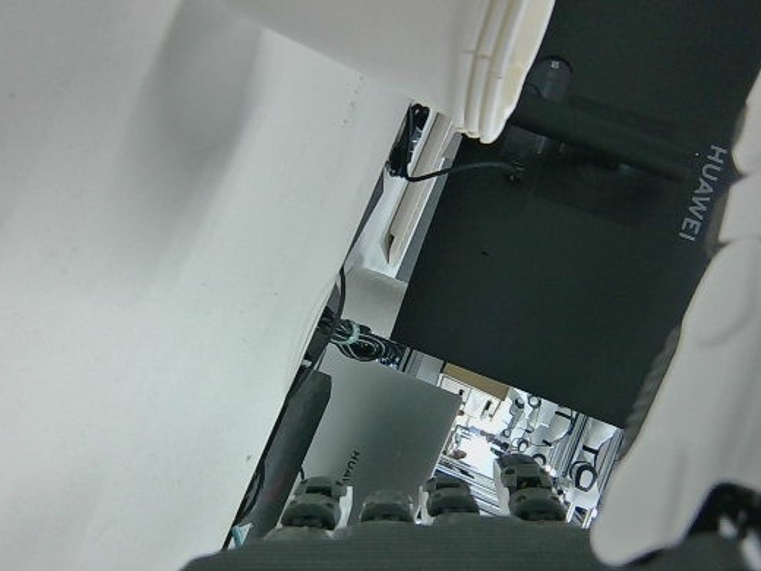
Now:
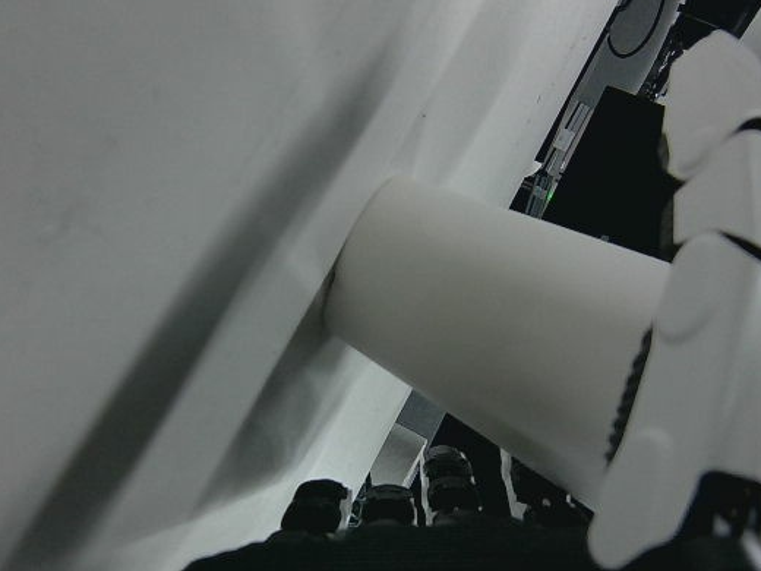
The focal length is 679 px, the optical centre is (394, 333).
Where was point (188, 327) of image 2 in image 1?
out of view
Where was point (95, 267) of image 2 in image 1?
out of view
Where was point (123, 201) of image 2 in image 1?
out of view
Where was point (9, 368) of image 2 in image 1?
out of view
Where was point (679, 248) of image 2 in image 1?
on the gripper
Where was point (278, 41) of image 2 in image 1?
out of view
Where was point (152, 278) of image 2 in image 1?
out of view
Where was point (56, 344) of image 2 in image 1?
out of view
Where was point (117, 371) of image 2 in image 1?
out of view
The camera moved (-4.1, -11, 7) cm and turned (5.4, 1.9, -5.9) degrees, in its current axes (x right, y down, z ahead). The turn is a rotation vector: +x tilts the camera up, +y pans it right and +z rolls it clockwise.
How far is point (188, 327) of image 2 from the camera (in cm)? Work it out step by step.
Match in image 1: out of view, so can't triangulate
Depth by eye: about 12.2 cm
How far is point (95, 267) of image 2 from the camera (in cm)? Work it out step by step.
Match in image 1: out of view, so can't triangulate
Depth by eye: about 8.8 cm
